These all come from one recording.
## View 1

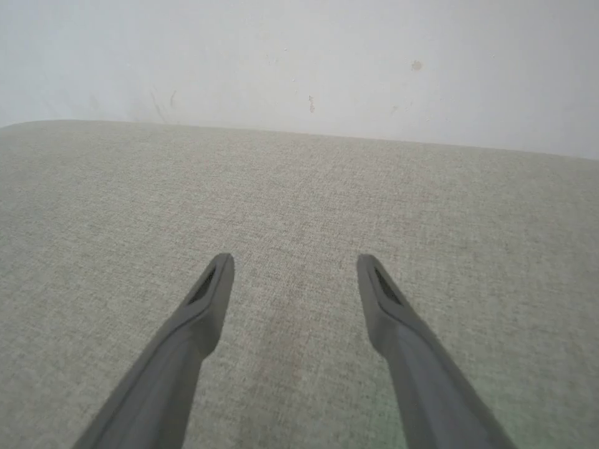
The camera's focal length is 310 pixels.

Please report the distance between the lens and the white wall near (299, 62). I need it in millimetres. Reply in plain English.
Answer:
The photo places the white wall near (299, 62) at a depth of 374 millimeters.
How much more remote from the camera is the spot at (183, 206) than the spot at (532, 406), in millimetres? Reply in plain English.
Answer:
Taking the spot at (532, 406) as the reference, the spot at (183, 206) is farther away by 97 millimeters.
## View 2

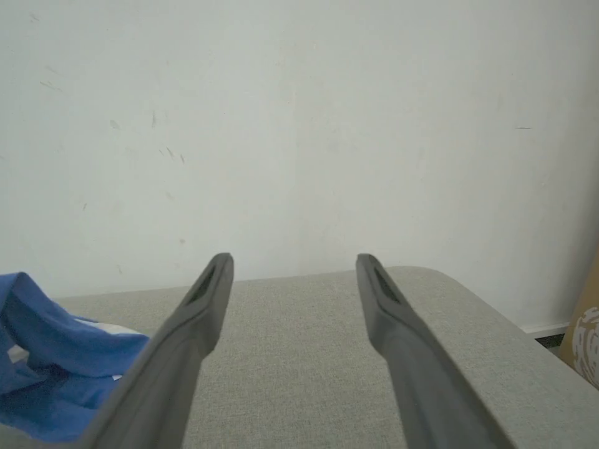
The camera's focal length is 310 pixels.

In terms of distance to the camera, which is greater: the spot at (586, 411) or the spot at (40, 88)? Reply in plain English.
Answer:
Of the spot at (586, 411) and the spot at (40, 88), the one farther from the camera is the spot at (40, 88).
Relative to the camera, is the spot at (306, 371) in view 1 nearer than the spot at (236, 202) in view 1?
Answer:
Yes.
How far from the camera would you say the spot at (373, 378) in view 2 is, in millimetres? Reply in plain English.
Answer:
The camera is separated from the spot at (373, 378) in view 2 by 299 millimeters.
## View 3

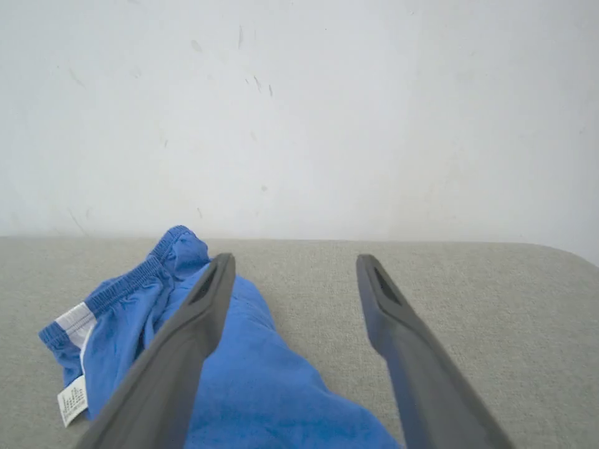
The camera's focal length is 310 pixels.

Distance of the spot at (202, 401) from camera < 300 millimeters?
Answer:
Yes.
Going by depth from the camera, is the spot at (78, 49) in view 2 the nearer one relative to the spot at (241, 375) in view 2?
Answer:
No.
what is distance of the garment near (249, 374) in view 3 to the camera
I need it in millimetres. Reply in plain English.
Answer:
The depth of the garment near (249, 374) in view 3 is 199 millimeters.
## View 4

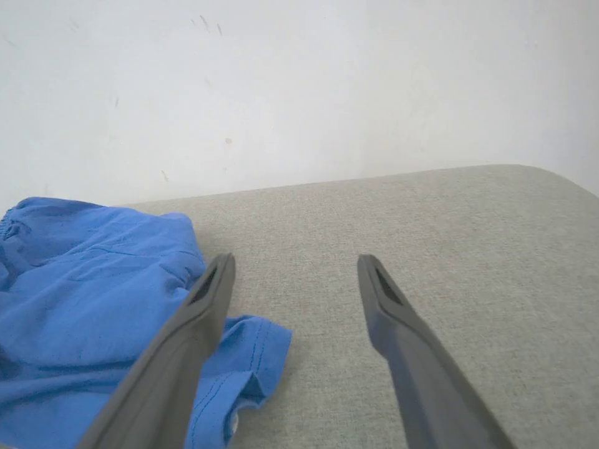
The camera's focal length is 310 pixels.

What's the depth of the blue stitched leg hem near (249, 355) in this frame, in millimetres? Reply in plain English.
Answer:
From where the picture was taken, the blue stitched leg hem near (249, 355) is about 175 millimeters away.
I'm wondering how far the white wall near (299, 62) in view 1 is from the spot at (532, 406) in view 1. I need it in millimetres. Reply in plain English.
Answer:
The spot at (532, 406) in view 1 and the white wall near (299, 62) in view 1 sit about 387 millimeters from each other.
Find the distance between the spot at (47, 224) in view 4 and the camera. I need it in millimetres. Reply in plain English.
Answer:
Looking through the camera, the spot at (47, 224) in view 4 is about 260 millimeters away.
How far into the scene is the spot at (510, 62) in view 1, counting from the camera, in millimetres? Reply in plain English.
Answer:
From the lens, the spot at (510, 62) in view 1 is about 302 millimeters away.
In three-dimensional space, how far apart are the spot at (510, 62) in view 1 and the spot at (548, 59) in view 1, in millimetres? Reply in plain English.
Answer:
The spot at (548, 59) in view 1 lies at a distance from the spot at (510, 62) in view 1 of about 34 millimeters.
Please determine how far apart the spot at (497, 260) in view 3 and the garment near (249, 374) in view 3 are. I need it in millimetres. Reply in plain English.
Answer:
The distance from the spot at (497, 260) in view 3 to the garment near (249, 374) in view 3 is 348 millimeters.
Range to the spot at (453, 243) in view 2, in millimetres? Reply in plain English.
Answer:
The range from the camera to the spot at (453, 243) in view 2 is 655 millimeters.
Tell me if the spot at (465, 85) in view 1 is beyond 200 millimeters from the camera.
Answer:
Yes.
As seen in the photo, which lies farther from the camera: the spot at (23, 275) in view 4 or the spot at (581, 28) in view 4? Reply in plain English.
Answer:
Of the two, the spot at (23, 275) in view 4 and the spot at (581, 28) in view 4, the farther is the spot at (581, 28) in view 4.
